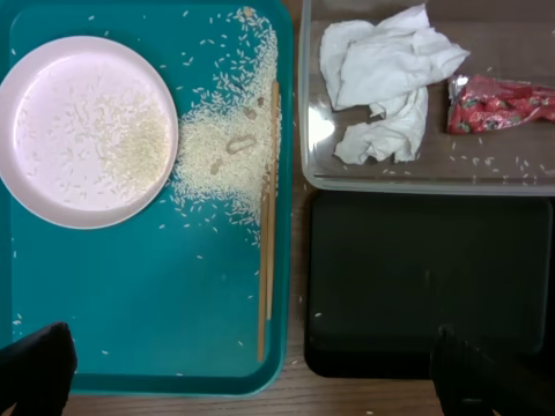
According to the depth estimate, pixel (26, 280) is 14.7 in from the camera.
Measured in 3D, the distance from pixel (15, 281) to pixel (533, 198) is 21.5 in.
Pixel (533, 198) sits 15.8 in from the camera.
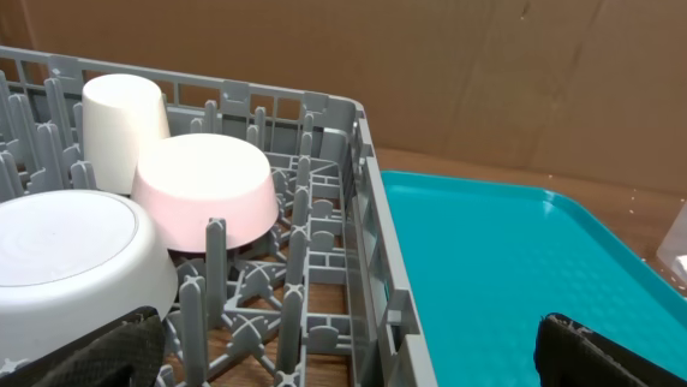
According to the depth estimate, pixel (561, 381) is 3.3 in from the camera.
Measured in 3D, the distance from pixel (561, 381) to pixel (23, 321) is 8.7 in.
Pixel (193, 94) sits 18.6 in from the camera.
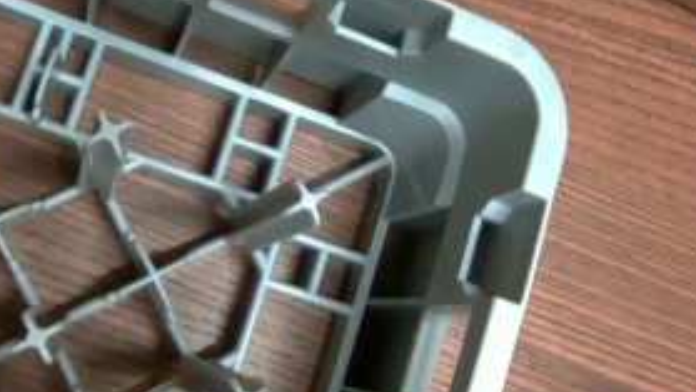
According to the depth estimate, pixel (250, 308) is 10.9 in from the camera.
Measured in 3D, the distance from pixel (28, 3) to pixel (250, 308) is 5.0 in.
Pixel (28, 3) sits 10.4 in from the camera.
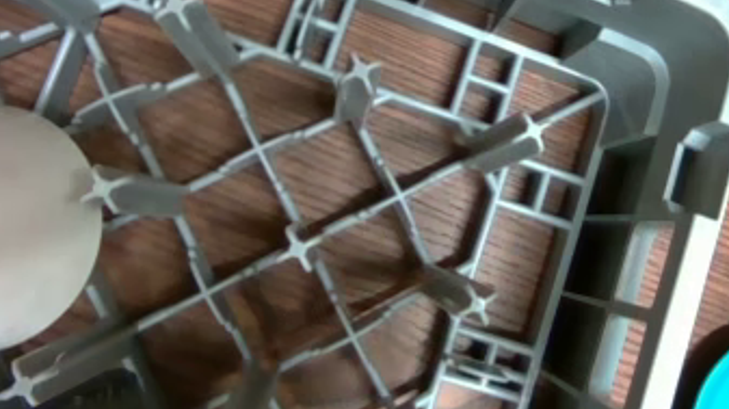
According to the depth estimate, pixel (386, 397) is 10.9 in from the camera.
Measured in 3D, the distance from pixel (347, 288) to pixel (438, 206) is 1.9 in.
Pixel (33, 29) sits 11.0 in from the camera.
